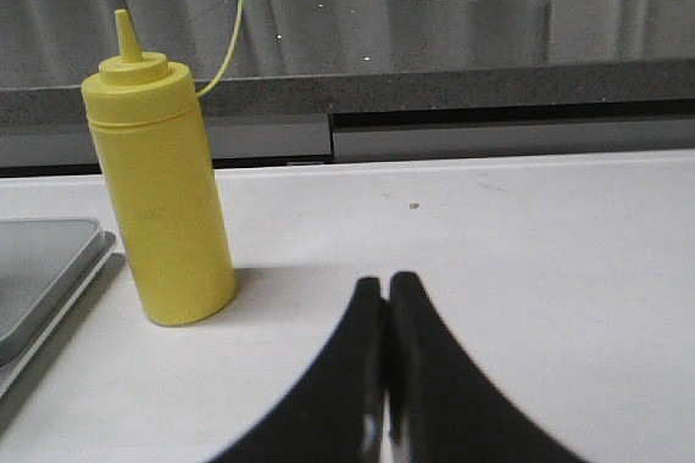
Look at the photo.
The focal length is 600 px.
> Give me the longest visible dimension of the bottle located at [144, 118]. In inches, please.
It measures roughly 7.9 in.
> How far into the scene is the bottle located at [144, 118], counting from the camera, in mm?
Close to 335 mm.
